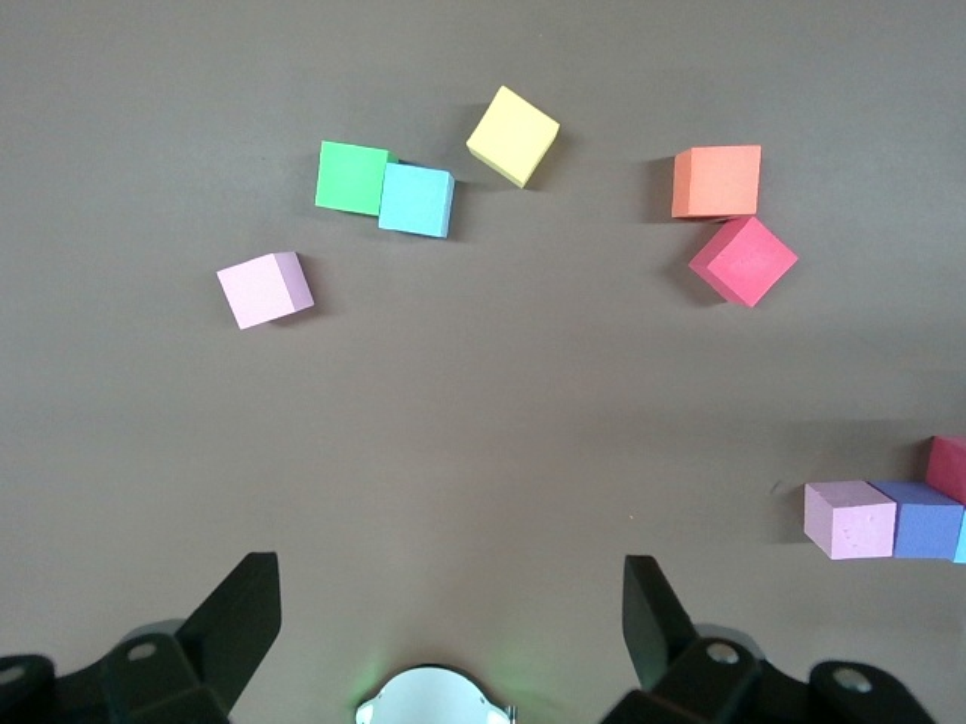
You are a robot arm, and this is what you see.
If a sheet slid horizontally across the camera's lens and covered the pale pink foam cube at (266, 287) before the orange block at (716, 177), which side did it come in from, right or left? Left
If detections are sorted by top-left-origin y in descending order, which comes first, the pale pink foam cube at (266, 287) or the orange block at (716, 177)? The pale pink foam cube
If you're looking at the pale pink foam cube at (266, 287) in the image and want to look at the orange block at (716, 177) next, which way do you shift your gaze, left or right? Right
